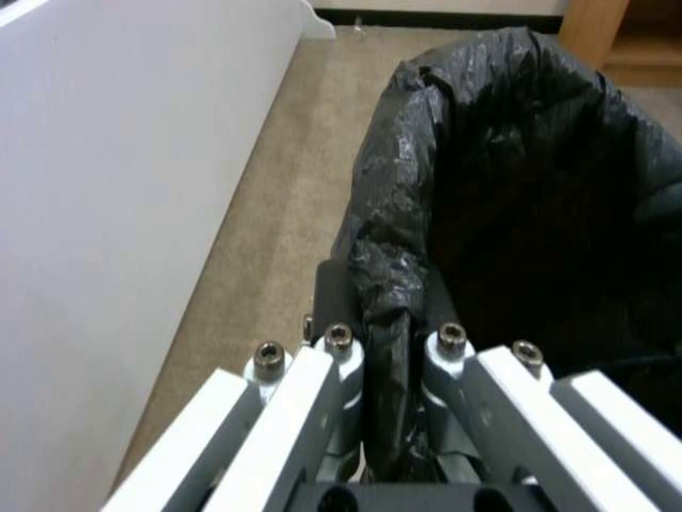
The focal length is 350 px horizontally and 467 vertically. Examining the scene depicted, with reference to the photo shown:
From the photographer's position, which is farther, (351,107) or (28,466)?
(351,107)

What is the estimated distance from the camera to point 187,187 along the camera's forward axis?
61.4cm

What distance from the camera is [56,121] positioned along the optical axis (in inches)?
14.20

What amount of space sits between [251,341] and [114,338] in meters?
0.212

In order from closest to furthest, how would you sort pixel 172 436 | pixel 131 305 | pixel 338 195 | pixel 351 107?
pixel 172 436 → pixel 131 305 → pixel 338 195 → pixel 351 107

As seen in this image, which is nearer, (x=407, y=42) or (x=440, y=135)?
(x=440, y=135)

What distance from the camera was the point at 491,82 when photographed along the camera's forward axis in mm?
152

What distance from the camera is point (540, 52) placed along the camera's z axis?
0.509ft

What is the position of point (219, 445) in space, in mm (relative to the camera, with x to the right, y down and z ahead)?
(-26, 30, 73)

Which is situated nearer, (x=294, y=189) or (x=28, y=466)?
(x=28, y=466)

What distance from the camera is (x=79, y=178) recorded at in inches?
15.42

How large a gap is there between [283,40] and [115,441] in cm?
95.9

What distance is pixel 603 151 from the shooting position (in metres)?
0.168

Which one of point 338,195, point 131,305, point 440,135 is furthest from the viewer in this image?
point 338,195

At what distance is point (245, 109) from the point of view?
850 mm

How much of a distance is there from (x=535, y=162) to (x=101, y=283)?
481 mm

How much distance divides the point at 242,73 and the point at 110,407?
0.600 meters

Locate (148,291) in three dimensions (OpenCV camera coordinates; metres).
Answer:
(-0.295, 0.042, 0.522)

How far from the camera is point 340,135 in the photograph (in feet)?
3.206

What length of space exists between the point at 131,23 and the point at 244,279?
1.200 feet

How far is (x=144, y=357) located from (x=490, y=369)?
564 mm

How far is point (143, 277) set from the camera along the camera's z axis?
0.510 m

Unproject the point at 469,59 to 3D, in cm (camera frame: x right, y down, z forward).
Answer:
(5.5, -6.3, 14.8)
